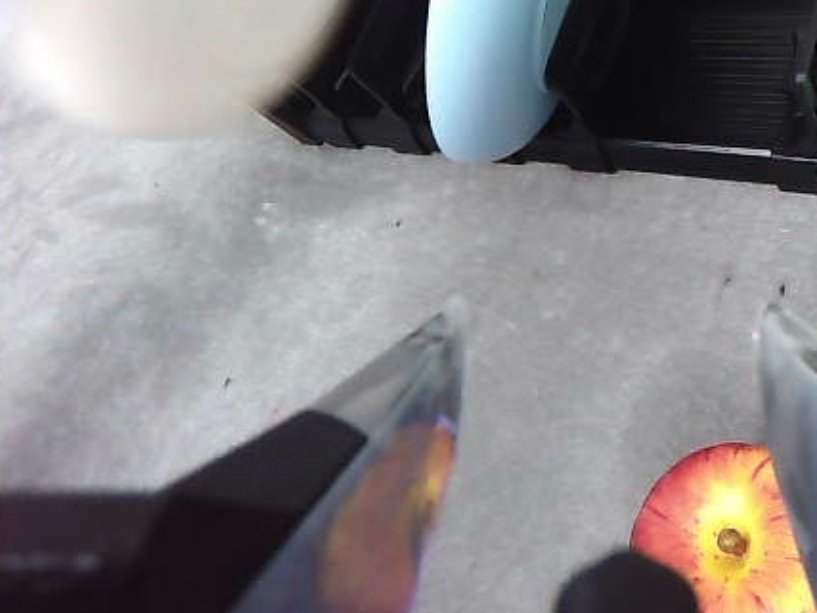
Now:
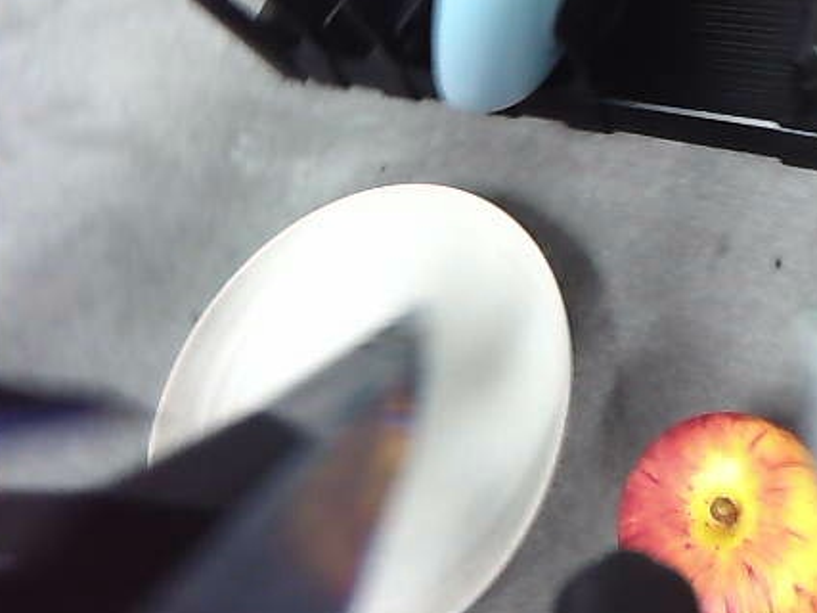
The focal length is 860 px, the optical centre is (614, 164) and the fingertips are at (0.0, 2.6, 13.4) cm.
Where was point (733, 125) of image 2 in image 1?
[730, 156]
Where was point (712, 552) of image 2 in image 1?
[721, 584]
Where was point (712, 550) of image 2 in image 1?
[721, 583]
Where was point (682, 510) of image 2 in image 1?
[690, 544]
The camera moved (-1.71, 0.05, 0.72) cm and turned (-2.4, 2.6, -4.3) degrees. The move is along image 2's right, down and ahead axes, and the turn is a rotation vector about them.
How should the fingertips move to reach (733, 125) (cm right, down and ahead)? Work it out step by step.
Same point in image 1: (730, 156)
Lens distortion: small
Without the rotation = (730, 156) rotated by (2.4, -2.6, 4.3) degrees = (692, 127)
Parallax in x = 692 - 733 = -41 px
Pixels from centre = 692 - 614 = 78 px
Depth = (focal length × move right - pixels from centre × move ahead) / parallax = (860 × (-1.71) - 78 × 0.72) / (-41) = (-1470.6 - 56.16) / (-41) = -1526.76 / (-41) = 37.2 cm
Right of the camera = (x - centre x) × depth / focal length = (733 - 614) × 37.2 / 860 = 5.1 cm
Down from the camera = (y - centre y) × depth / focal length = (125 - 164) × 37.2 / 860 = -1.7 cm
Offset = (right, down, depth) - fingertips = (5.1, -1.7, 37.2) - (0.0, 2.6, 13.4) = (5.1, -4.3, 23.8) cm
Between the fingers? no
